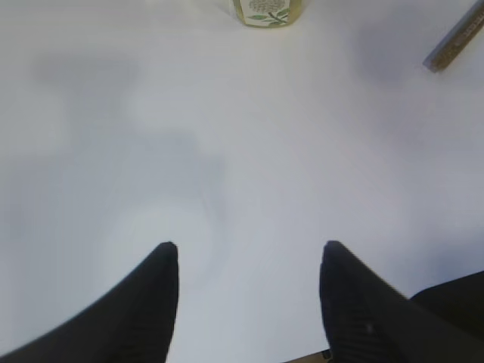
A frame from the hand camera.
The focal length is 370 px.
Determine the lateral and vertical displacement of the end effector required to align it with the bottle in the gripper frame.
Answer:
Shift 0.3 inches right and 3.2 inches up.
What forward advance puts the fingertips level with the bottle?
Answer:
About 9.4 inches.
